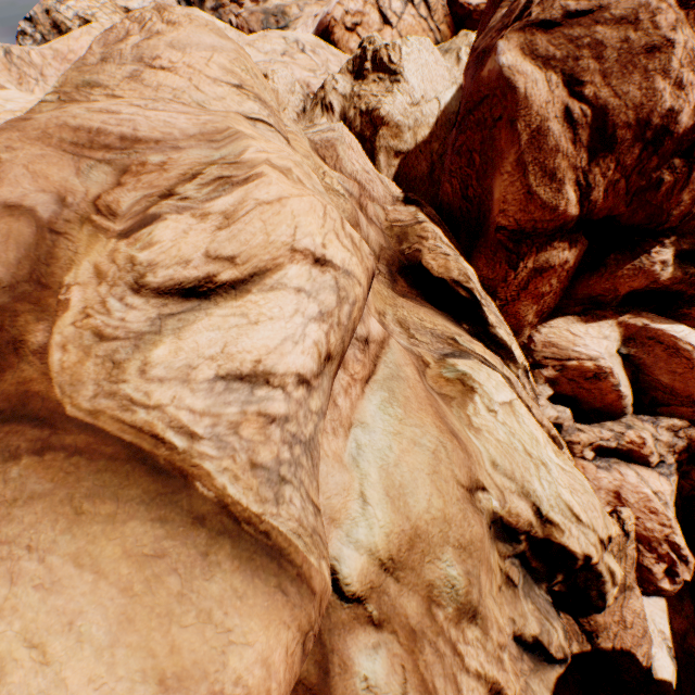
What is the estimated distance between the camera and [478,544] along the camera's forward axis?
549 cm

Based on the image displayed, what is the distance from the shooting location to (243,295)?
4.93 meters

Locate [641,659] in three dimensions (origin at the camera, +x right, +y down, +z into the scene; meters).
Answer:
(7.79, 8.28, 9.21)

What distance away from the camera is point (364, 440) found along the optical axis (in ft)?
18.5

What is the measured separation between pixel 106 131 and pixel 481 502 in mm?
10519

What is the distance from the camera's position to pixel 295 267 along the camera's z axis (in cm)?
483

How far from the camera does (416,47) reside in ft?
68.5

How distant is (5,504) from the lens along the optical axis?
3.41 metres

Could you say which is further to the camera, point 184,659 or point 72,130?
point 72,130

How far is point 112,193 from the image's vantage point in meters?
6.41

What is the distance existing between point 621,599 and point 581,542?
15.9 ft

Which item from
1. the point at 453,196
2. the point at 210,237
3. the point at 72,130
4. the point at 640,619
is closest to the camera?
the point at 210,237

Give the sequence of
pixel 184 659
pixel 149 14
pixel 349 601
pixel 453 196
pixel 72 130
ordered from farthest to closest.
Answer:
pixel 453 196, pixel 149 14, pixel 72 130, pixel 349 601, pixel 184 659

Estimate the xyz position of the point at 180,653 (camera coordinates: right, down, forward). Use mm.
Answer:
(-1418, 2601, 2957)

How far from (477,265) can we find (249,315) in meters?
11.9

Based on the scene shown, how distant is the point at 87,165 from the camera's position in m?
6.80

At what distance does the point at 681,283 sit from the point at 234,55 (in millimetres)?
15770

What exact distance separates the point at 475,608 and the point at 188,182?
8.65 metres

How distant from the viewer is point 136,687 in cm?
283

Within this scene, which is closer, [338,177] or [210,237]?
[210,237]

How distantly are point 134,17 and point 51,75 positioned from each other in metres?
27.8

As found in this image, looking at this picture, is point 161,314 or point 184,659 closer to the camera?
point 184,659

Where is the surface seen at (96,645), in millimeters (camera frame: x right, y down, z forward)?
(-2088, 2476, 2887)
